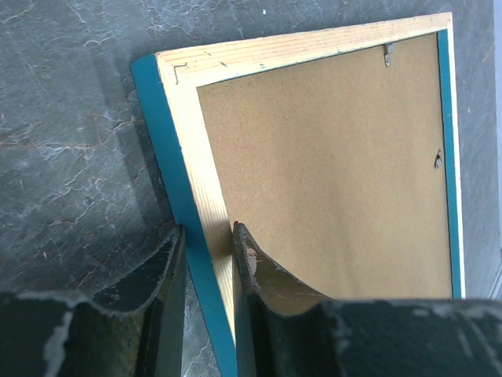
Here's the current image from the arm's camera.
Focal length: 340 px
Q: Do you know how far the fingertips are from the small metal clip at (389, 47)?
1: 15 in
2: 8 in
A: 2
